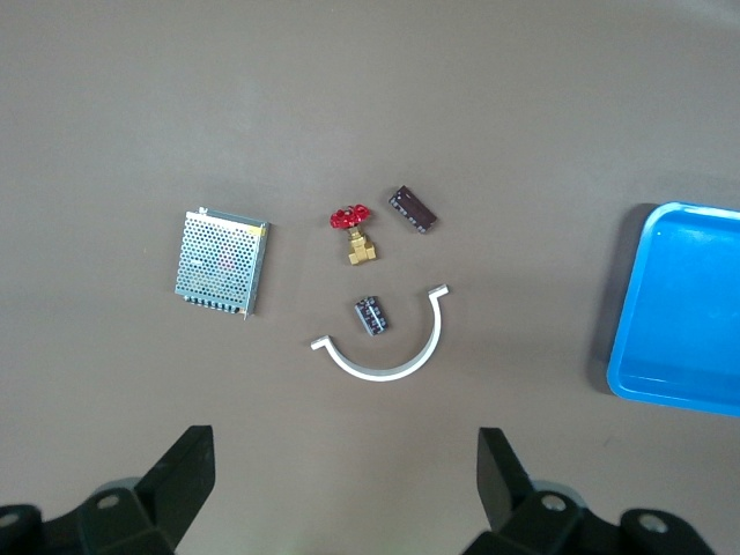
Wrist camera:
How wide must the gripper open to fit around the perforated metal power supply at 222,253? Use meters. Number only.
0.105
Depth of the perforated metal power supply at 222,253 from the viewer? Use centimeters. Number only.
58.0
